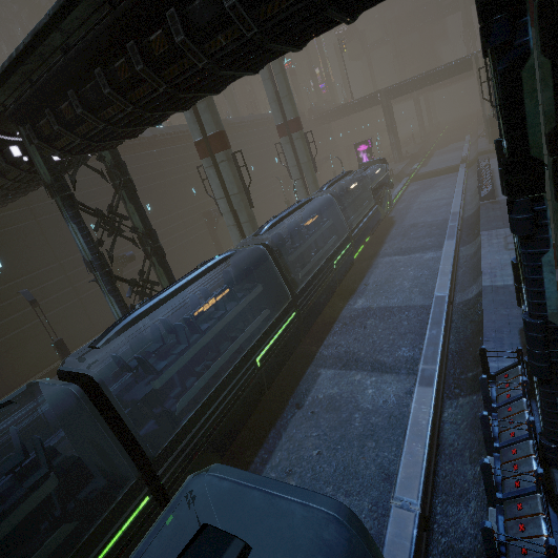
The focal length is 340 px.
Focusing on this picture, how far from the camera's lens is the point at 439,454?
384 inches

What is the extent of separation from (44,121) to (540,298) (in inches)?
518

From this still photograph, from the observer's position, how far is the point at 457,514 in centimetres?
813

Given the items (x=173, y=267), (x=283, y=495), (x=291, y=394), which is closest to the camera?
(x=283, y=495)

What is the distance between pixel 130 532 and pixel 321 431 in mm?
6171

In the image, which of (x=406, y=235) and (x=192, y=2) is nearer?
(x=192, y=2)

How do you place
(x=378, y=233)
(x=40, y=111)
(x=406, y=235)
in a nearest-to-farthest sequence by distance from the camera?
(x=40, y=111)
(x=406, y=235)
(x=378, y=233)

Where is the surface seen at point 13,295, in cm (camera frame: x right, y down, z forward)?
(-1661, 97, 2099)

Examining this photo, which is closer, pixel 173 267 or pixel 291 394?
pixel 291 394

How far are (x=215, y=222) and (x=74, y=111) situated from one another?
84.8 feet

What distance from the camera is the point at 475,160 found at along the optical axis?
41.6m

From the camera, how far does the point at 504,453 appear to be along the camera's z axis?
7759 millimetres

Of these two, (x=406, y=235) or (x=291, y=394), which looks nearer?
(x=291, y=394)

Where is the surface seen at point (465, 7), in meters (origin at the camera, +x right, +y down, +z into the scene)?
(44.18, -64.55, 75.85)

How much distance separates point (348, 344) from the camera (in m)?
15.9

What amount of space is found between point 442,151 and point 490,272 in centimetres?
5329

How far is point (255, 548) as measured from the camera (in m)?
4.47

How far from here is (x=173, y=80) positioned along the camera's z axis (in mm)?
7585

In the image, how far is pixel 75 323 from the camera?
24146mm

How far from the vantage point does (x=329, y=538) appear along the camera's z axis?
3.50 meters

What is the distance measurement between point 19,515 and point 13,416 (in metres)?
14.5

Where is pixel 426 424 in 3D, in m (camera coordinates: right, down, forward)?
(4.19, 4.09, 9.94)

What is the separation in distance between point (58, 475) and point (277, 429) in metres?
7.06
